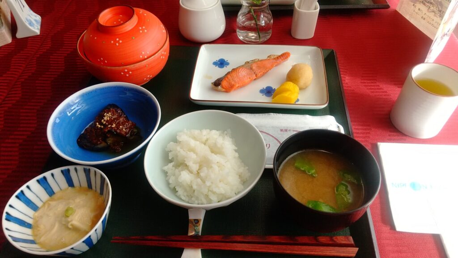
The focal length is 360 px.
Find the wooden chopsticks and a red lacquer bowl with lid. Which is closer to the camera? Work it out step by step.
Wooden chopsticks: at (252, 242), depth ≈ 32.4 cm
Red lacquer bowl with lid: at (125, 46), depth ≈ 43.8 cm
Compare the depths: 32.4 < 43.8
Answer: wooden chopsticks
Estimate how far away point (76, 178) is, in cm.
36.1
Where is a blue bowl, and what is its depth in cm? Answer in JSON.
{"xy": [87, 114], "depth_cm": 44.0}
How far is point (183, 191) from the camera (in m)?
0.359
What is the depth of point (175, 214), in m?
0.366
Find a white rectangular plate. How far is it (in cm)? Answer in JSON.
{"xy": [262, 85], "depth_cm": 50.3}
